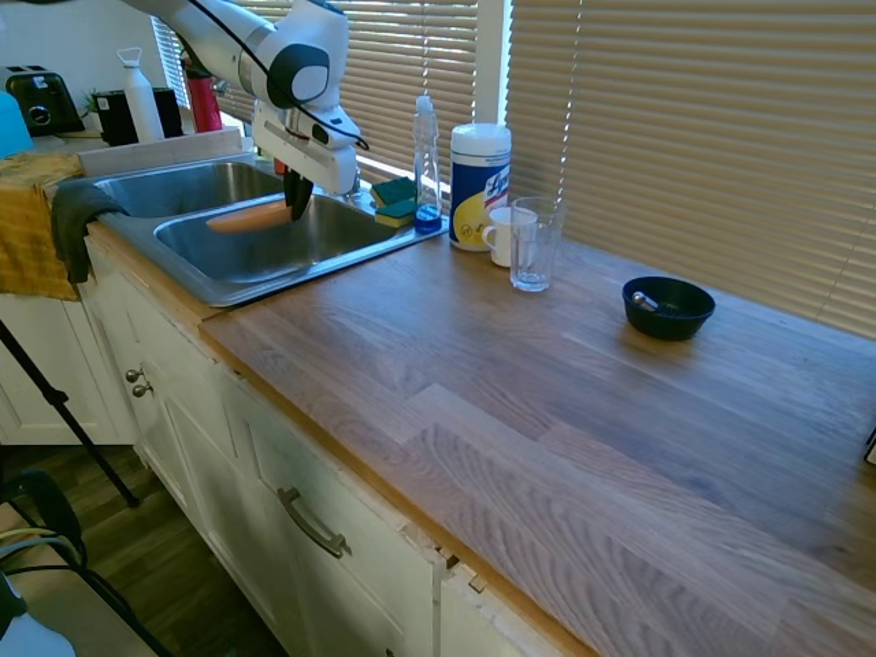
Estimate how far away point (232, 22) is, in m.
0.692
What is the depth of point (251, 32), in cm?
68.7
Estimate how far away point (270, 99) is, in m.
0.711
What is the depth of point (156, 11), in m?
0.508
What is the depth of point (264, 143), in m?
0.904
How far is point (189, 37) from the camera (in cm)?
68.0
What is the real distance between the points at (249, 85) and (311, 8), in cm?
13.1
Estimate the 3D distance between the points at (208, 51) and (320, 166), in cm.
21.6
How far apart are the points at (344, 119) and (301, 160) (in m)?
0.098
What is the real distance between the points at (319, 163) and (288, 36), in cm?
19.9
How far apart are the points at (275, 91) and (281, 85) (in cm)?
1.1
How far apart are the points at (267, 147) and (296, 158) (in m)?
0.067
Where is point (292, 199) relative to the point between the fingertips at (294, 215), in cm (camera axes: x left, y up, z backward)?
-0.3, 2.2, 3.1
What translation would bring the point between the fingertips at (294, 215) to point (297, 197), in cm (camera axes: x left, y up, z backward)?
-1.5, 2.2, 4.0
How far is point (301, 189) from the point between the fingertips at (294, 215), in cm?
6.9
